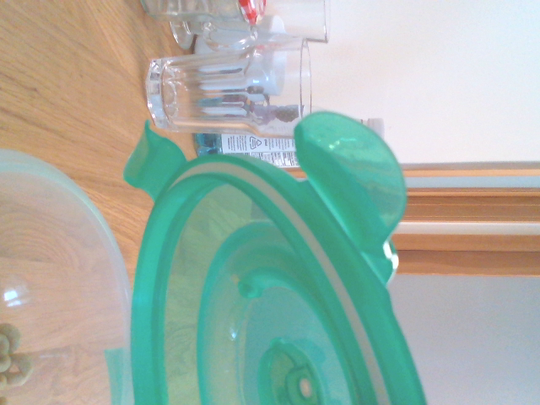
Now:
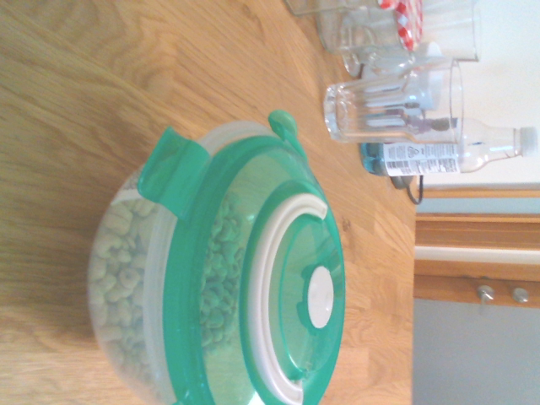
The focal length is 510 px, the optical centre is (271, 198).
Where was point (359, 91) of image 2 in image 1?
[192, 70]
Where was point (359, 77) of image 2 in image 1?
[192, 51]
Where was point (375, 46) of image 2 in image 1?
[211, 15]
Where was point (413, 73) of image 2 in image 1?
[256, 53]
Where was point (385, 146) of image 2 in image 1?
[223, 135]
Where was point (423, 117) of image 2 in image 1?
[267, 104]
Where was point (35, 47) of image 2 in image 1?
out of view
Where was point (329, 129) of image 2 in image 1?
[153, 115]
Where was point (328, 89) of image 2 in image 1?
[151, 63]
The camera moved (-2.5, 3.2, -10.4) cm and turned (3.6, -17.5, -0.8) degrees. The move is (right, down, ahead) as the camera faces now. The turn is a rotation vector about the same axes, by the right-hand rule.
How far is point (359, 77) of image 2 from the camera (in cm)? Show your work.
In image 1: (192, 51)
Lens distortion: small
Corrected for the turn = (192, 51) rotated by (-3.6, 17.5, 0.8) degrees = (351, 85)
Shift in x = 351 - 359 = -8 px, too small to triangulate
Depth ≈ 64.6 cm
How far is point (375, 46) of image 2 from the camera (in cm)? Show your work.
In image 1: (211, 15)
Lens distortion: small
Corrected for the turn = (211, 15) rotated by (-3.6, 17.5, 0.8) degrees = (370, 49)
Shift in x = 370 - 375 = -5 px, too small to triangulate
Depth ≈ 54.9 cm
